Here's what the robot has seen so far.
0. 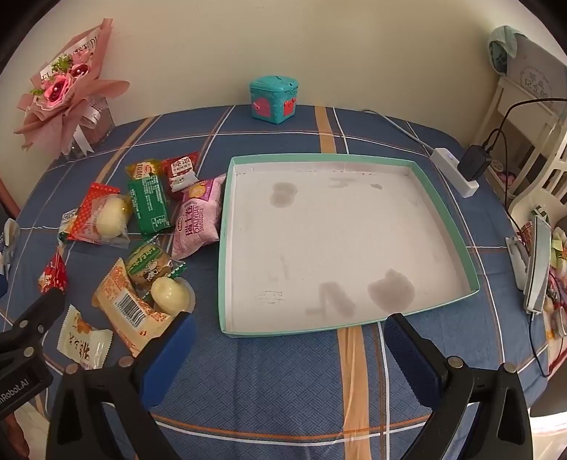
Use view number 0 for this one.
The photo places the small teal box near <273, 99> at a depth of 38.0 centimeters.
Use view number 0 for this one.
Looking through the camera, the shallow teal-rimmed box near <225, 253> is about 22.0 centimeters away.
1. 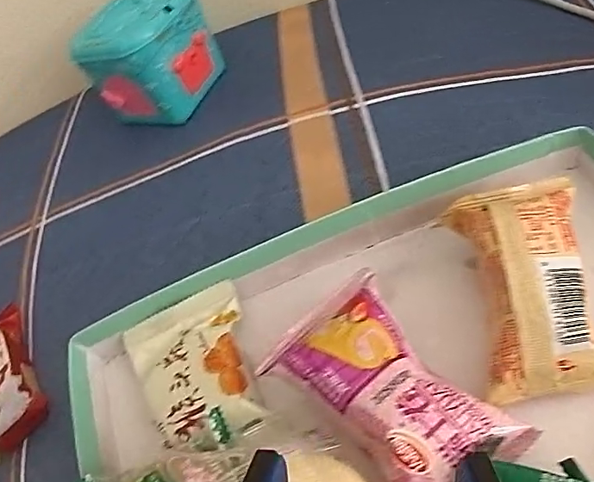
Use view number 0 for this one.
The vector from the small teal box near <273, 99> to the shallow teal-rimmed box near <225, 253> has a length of 31.8 centimeters.
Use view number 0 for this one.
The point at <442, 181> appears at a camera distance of 35.0 centimeters.
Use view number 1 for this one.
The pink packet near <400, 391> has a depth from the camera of 18.2 centimeters.
